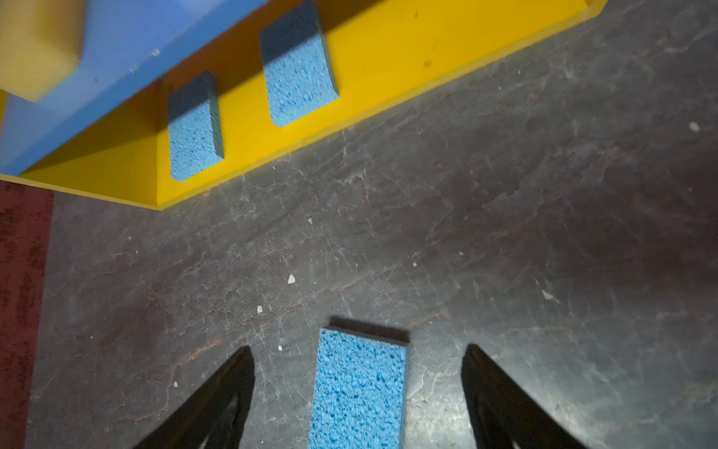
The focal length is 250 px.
Give the vertical distance between the gripper's pointing direction and the placed blue sponge located at (193, 106) in the hand-mounted camera view. Give it in centimetres. Format: JSON Use signs: + is up. Answer: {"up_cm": 6.2}
With depth held fixed, what translation aligns the gripper with the blue board located at (140, 34) (centimetres)? Format: JSON Use signs: + is right and up. Answer: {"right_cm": -13.6, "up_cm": 11.4}
Tool tip moves 30 centimeters along its heading. Still short of the blue board located at (140, 34) afterwards? Format: JSON Answer: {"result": false}
